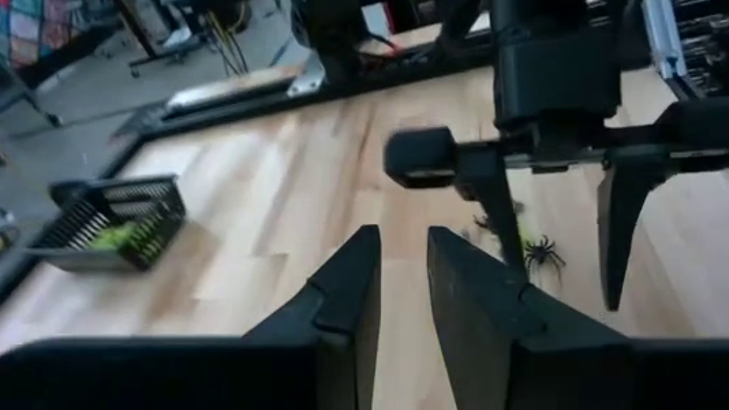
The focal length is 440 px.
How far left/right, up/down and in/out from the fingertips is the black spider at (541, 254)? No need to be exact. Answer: 117 mm to the right, 112 mm down, 182 mm forward
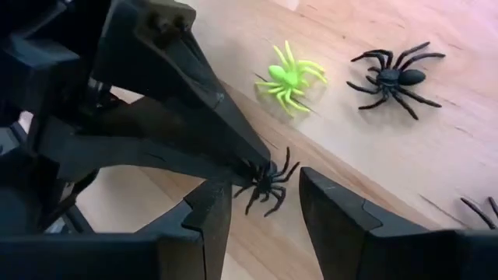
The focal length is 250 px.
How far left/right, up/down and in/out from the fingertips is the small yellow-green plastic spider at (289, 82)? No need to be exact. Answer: 8 mm to the right, 40 mm up, 18 mm forward
